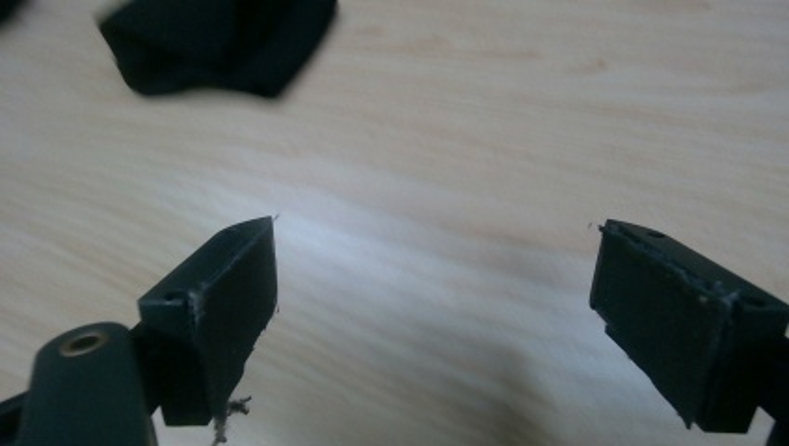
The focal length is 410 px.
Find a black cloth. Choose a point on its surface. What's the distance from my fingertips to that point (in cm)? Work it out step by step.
Where the fingertips would meet: at (425, 246), depth ≈ 11.2 cm
Black cloth: at (222, 43), depth ≈ 21.0 cm
Ahead = object depth - fingertip depth = 21.0 - 11.2 = 9.8 cm
Right of the fingertips ≈ -9.8 cm
Down from the fingertips ≈ -10.0 cm
Total distance = sqrt(ahead^2 + right^2 + down^2) = sqrt(9.8^2 + (-9.8)^2 + (-10.0)^2) = 17.1 cm
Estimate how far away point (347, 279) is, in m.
0.15
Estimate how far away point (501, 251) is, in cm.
15.0
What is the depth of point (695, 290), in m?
0.07
